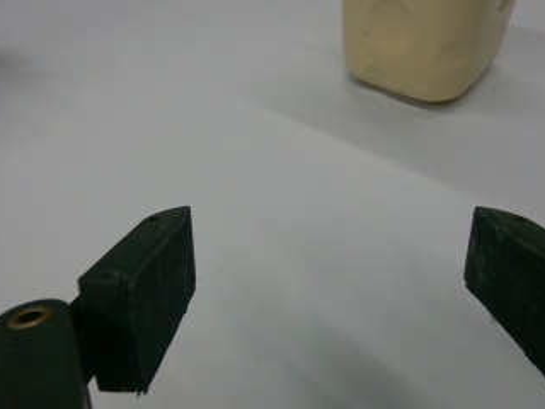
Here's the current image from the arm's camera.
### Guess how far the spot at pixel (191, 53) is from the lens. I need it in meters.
0.306 meters

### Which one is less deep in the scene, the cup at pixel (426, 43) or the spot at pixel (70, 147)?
the cup at pixel (426, 43)

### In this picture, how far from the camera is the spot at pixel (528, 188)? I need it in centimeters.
16.7 centimeters

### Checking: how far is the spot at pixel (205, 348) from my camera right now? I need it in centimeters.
14.2 centimeters

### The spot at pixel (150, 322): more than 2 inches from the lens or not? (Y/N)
Y

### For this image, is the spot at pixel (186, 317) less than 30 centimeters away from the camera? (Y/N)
Y

